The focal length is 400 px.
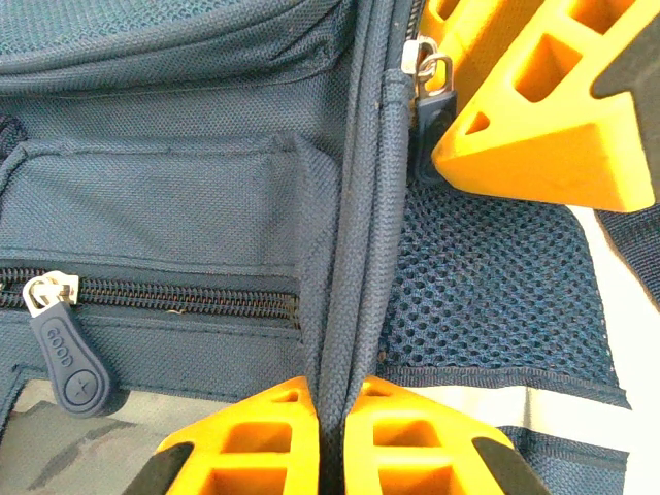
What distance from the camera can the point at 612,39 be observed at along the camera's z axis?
6.0cm

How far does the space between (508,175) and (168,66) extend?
83 mm

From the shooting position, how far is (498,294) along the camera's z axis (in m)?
0.107

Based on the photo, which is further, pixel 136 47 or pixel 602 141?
pixel 136 47

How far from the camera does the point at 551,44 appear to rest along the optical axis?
0.071 metres

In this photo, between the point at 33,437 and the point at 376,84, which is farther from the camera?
the point at 33,437

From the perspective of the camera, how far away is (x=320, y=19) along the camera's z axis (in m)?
0.094

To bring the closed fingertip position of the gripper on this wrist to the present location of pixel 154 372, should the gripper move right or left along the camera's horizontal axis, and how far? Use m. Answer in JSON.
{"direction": "left", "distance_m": 0.045}

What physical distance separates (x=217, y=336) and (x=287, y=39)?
7.5 centimetres

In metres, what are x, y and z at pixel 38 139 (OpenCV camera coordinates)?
(-0.083, -0.030, 0.115)

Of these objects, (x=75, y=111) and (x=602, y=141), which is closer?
(x=602, y=141)

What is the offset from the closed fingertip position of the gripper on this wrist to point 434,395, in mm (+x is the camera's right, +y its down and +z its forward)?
(26, 3, 5)

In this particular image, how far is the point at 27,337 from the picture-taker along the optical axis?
10.6 centimetres

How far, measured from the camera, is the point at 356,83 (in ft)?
0.268

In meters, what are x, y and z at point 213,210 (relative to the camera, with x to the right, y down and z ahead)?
(-0.029, -0.009, 0.104)

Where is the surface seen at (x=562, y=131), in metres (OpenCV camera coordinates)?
(0.038, -0.018, 0.064)

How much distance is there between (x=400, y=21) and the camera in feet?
0.267

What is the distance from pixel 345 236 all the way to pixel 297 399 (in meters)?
0.033

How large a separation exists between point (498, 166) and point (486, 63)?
0.102 feet

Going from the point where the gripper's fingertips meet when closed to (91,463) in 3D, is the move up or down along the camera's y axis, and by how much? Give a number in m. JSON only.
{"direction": "down", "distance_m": 0.021}

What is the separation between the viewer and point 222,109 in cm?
10.5

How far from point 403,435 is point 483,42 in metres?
0.085

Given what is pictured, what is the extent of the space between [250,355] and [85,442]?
0.048 meters

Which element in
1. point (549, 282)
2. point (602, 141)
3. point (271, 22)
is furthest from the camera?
point (549, 282)

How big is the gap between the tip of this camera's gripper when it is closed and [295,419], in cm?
2.4

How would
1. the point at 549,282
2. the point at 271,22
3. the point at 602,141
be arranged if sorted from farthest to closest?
the point at 549,282 → the point at 271,22 → the point at 602,141

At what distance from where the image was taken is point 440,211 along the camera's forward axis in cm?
11.0
